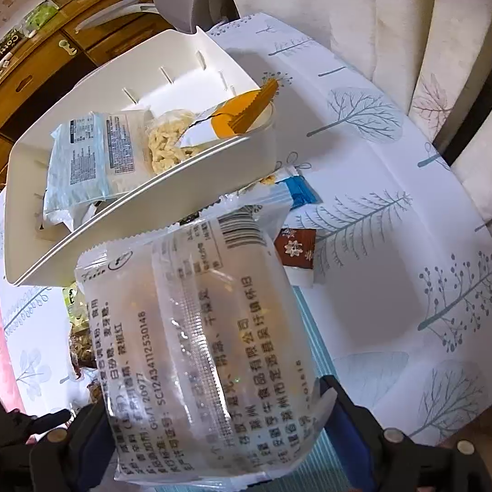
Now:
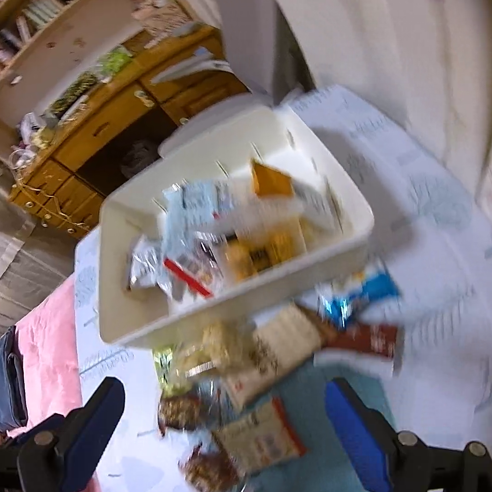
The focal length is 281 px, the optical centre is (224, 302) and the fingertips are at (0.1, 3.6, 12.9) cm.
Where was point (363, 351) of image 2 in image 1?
[278, 259]
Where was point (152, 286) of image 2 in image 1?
[59, 222]
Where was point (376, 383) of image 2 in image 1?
[294, 293]
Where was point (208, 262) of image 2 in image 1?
[112, 188]
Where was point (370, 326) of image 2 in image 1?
[284, 232]
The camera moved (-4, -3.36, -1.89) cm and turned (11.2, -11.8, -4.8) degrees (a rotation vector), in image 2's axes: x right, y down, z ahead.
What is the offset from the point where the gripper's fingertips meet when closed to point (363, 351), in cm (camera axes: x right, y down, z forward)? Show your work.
In image 1: (278, 259)
Lens distortion: too large to triangulate
Depth by eye ≈ 24.5 cm
Right of the camera ≈ 13.5 cm
Down from the camera ≈ 4.7 cm
From the fingertips = (right, down, depth) - fingertips = (13.5, 4.7, 24.5) - (0.1, 3.6, 12.9) = (13.4, 1.1, 11.6) cm
Would closing now pinch that exact spot? no
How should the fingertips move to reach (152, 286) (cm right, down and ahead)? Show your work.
In image 1: (59, 222)
Lens distortion: too large to triangulate
Depth by eye ≈ 37.0 cm
Right of the camera ≈ -9.8 cm
Down from the camera ≈ -2.2 cm
From the fingertips = (right, down, depth) - fingertips = (-9.8, -2.2, 37.0) - (0.1, 3.6, 12.9) = (-9.9, -5.8, 24.1) cm
Would closing now pinch that exact spot? no
